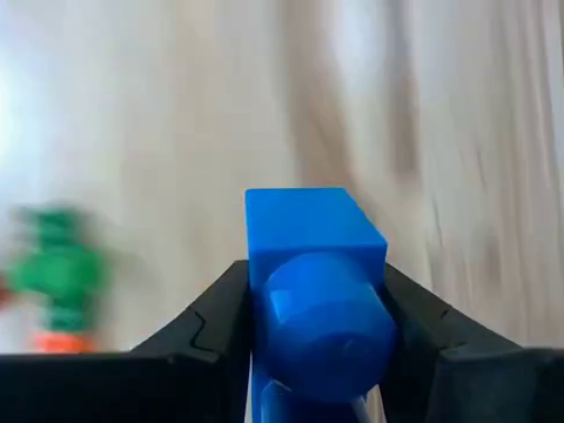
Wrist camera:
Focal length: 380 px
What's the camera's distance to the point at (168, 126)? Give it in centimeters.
28.7 cm
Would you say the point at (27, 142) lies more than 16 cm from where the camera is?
yes
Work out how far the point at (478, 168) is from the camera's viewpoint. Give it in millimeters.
254 mm
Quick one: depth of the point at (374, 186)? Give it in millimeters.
264 mm
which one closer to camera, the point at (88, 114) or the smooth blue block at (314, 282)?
the smooth blue block at (314, 282)
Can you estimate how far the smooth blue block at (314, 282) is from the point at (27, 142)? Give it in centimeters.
32.5 cm
